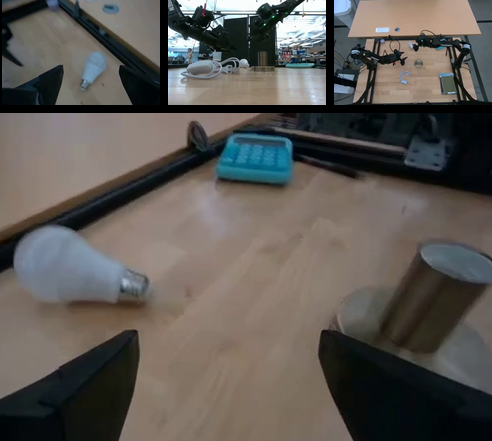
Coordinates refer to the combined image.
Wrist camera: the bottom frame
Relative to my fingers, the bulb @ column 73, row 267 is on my left.
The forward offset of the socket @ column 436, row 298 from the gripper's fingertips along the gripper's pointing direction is 7.0 centimetres.
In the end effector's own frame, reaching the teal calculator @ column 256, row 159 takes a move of 6.7 centimetres right, 7.9 centimetres up and 39.3 centimetres forward.
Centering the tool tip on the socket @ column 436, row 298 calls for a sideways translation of 12.5 centimetres right.
